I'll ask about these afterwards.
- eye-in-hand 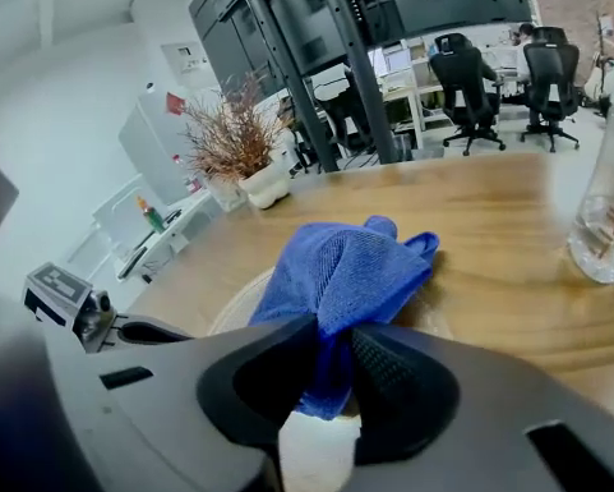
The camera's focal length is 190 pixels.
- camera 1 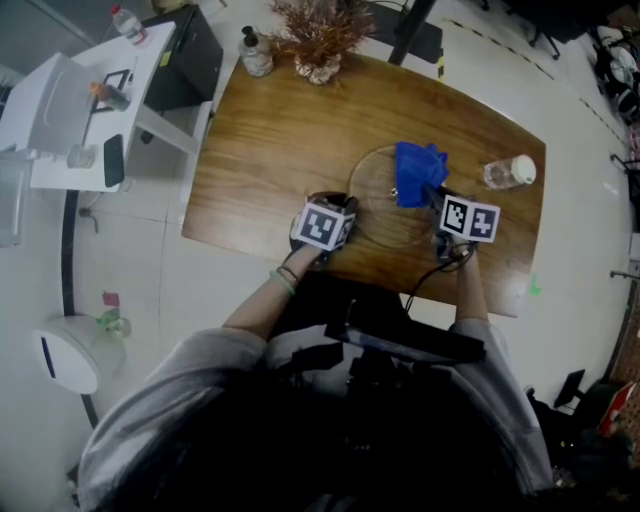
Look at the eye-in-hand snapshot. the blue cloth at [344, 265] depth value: 11.4cm
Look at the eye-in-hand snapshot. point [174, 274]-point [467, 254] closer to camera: Point [467, 254]
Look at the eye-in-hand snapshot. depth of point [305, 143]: 250.6cm
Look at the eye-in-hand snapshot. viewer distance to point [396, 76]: 150.3cm
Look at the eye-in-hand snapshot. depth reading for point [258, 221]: 41.5cm
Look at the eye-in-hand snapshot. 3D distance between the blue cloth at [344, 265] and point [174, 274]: 47.3cm
